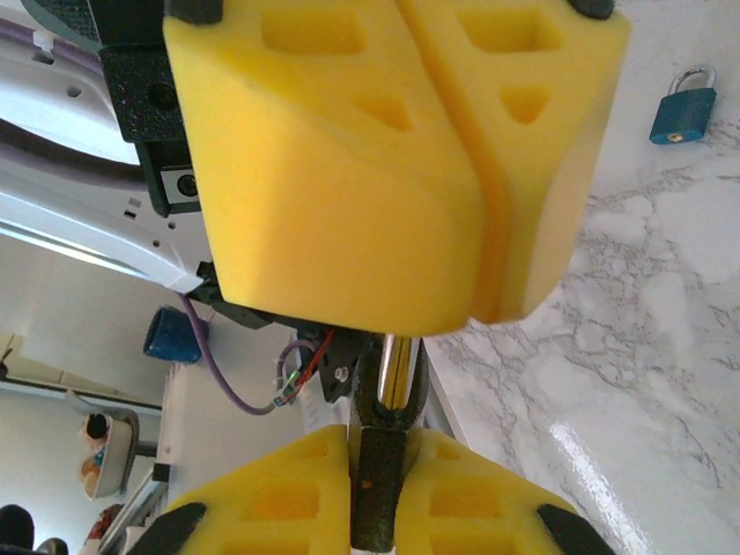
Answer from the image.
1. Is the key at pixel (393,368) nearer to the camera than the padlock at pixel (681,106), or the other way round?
key
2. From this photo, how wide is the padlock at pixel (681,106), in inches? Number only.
1.0
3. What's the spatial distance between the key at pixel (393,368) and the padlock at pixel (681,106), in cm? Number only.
24.7
